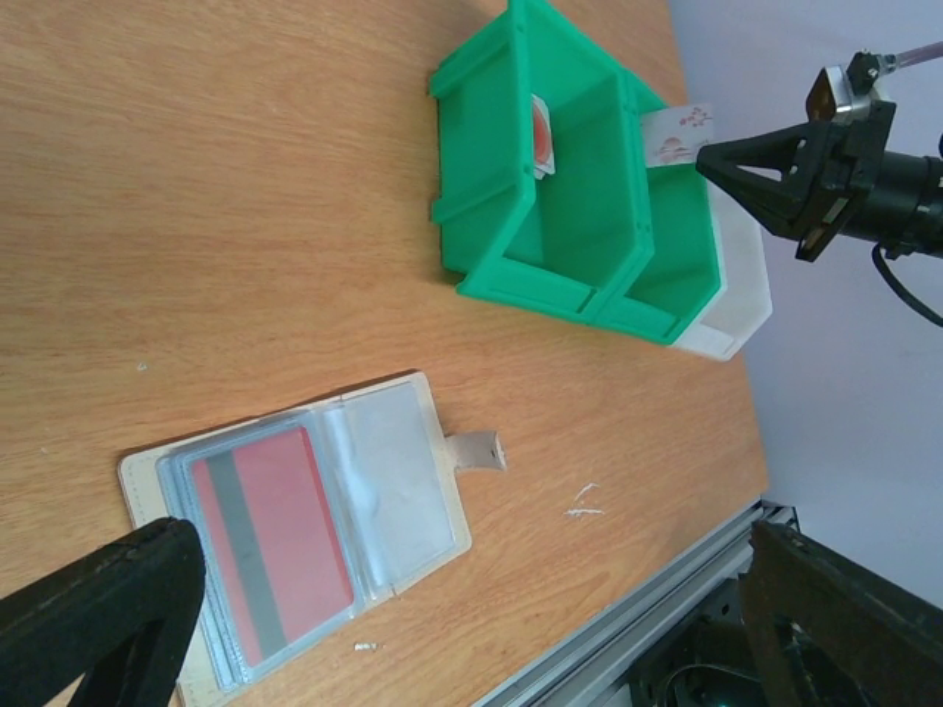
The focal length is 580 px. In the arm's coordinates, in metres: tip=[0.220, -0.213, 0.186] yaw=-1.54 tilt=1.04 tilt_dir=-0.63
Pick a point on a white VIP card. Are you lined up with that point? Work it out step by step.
White VIP card: at (679, 131)
Spot straight below the gripper: (133, 532)
Error right in the picture ≈ 0.289 m
Error up in the picture ≈ 0.281 m
Picture right, in the arm's axes = (cos(yaw), sin(yaw)) = (cos(-1.54), sin(-1.54)) = (0.031, -1.000)
Picture up, in the arm's axes = (-sin(yaw), cos(yaw)) = (1.000, 0.031)
Move = error right × picture right + error up × picture up = 0.289 × (0.031, -1.000) + 0.281 × (1.000, 0.031) = (0.290, -0.280) m
Target = tip + move = (0.220, -0.213) + (0.290, -0.280) = (0.510, -0.493) m
Length of the move = √(0.290² + (-0.280)²) = 0.403 m
Lined up (within 0.02 m)? 0.403 ≥ 0.02, so no
